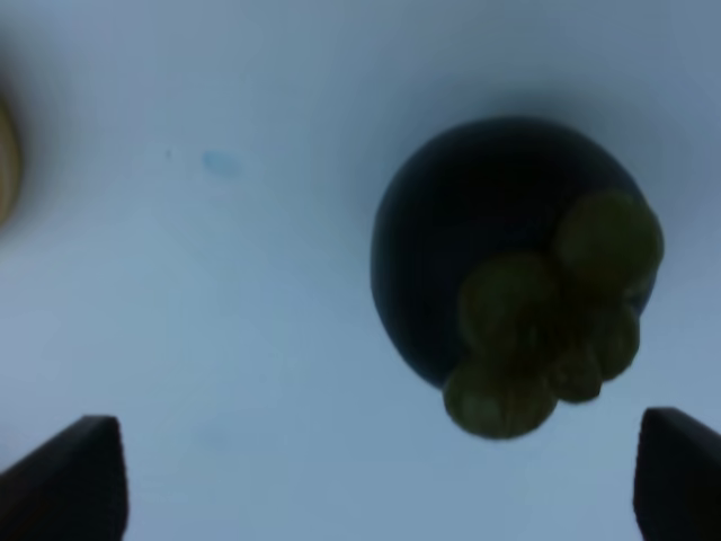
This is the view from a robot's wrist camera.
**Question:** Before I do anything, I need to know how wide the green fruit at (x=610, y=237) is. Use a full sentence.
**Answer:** Width-wise, the green fruit at (x=610, y=237) comes in at 2.3 cm.

